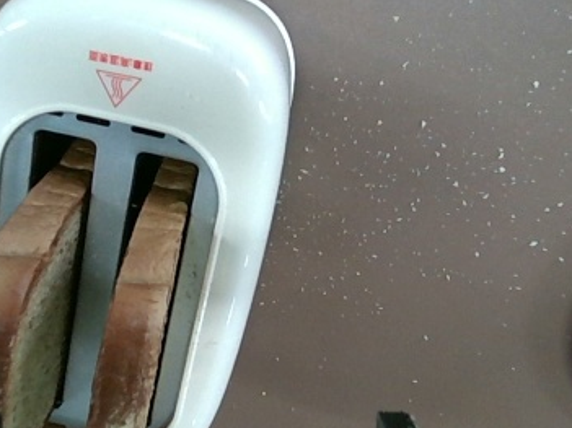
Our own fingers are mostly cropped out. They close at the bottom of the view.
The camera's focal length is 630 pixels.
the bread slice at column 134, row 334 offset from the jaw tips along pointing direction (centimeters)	3
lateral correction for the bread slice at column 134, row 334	left
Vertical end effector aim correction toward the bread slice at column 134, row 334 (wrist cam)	up
